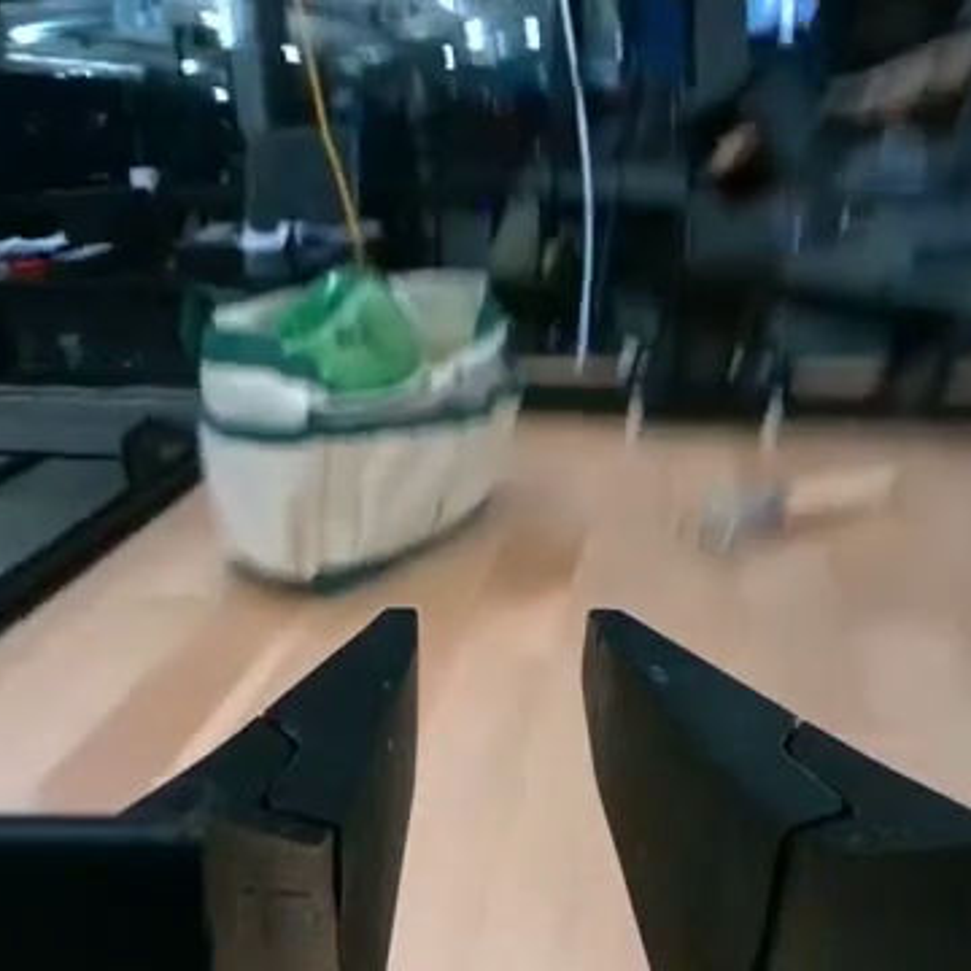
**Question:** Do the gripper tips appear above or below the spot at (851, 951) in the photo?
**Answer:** In the photo, the gripper tips are above the spot at (851, 951).

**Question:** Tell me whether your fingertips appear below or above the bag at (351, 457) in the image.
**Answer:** In the image, the fingertips are below the bag at (351, 457).

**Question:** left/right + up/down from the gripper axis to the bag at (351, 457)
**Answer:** You'd move 46 millimeters left and 83 millimeters down.

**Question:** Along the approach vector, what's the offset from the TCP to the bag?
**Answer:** 342 millimeters forward.

